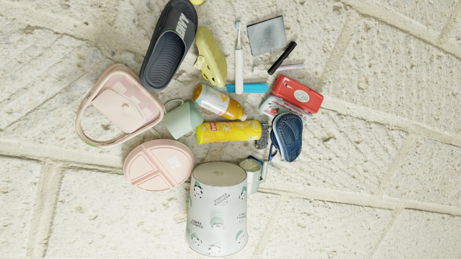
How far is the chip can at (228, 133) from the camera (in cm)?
109.6
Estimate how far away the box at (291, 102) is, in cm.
114.2
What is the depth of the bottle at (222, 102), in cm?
104.5
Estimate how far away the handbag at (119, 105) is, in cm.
92.4
